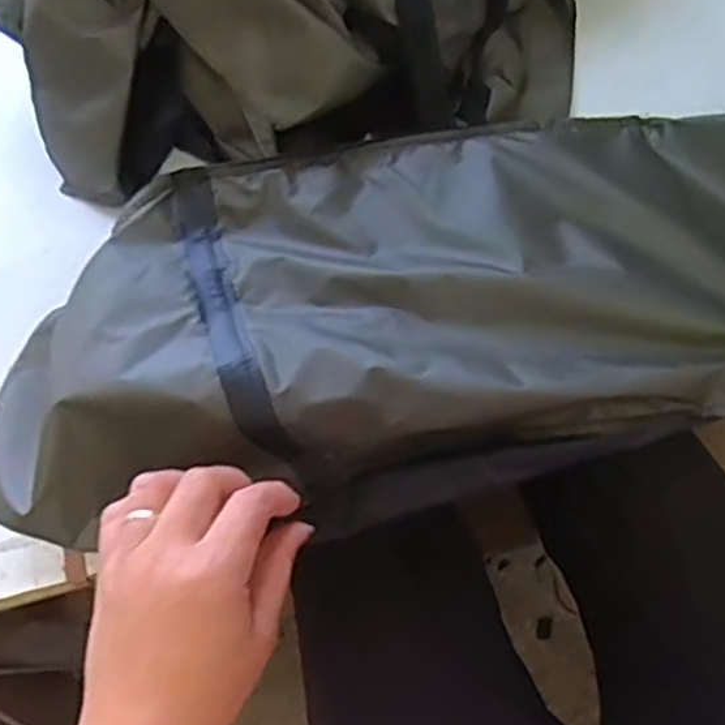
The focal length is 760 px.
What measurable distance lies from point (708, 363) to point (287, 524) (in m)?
0.23

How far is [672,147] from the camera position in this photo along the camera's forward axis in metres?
0.47

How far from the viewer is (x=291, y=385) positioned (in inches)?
15.11

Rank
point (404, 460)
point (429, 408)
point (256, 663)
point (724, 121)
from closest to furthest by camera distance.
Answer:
point (256, 663) < point (429, 408) < point (404, 460) < point (724, 121)

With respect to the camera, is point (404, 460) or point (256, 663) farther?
point (404, 460)

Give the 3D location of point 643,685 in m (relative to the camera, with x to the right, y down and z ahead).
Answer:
(0.195, 0.224, 0.507)

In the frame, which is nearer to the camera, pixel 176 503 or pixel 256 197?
pixel 176 503

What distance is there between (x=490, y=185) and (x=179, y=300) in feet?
0.60

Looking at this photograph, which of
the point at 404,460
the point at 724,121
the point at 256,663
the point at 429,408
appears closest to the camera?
the point at 256,663

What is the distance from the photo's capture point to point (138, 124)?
52.2 centimetres

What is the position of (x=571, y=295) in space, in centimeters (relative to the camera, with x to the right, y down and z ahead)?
(11.3, -3.6, 40.3)

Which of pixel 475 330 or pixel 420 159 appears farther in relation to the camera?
pixel 420 159

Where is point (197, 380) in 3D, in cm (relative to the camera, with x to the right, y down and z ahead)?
(-7.9, 0.9, 38.6)

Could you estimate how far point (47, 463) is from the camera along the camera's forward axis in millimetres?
391

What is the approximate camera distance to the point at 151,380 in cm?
38.6

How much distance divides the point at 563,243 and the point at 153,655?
0.947 ft

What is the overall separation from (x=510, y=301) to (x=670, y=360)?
0.09 metres

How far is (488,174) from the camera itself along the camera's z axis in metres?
0.44

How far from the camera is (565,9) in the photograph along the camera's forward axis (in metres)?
0.53

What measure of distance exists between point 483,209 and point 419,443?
0.14m

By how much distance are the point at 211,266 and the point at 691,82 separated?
0.37 m

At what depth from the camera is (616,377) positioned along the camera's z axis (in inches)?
15.14

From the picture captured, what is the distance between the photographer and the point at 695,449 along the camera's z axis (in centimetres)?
51.4
